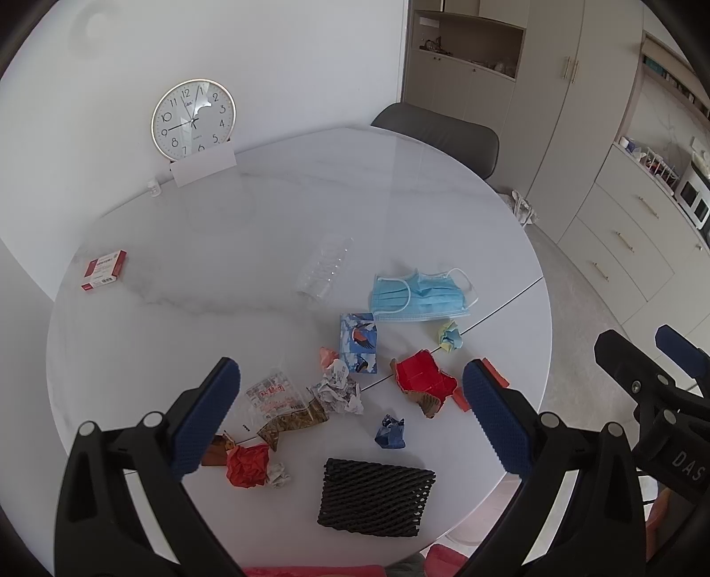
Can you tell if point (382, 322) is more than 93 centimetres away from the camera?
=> No
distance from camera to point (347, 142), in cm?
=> ~74.0 centimetres
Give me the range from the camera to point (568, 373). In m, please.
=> ~1.033 metres
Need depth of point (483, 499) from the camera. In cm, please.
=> ~24.7 centimetres
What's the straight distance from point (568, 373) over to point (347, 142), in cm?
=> ~146.7 centimetres
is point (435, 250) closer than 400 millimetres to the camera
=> No
